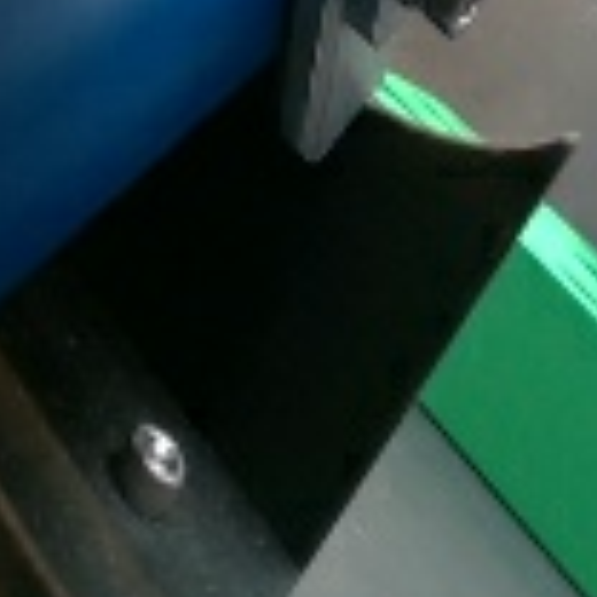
what is distance of the spot at pixel column 203, row 513 to the camera
A. 60.9 centimetres
B. 123.7 centimetres
C. 14.7 centimetres
D. 29.9 centimetres
C.
Is the spot at pixel column 553, row 444 set back farther from the camera than the spot at pixel column 255, row 192?
A. Yes
B. No
A.
Quick one: depth of the spot at pixel column 152, row 404?
A. 71.8 centimetres
B. 7.3 centimetres
C. 15.6 centimetres
D. 33.5 centimetres
C.
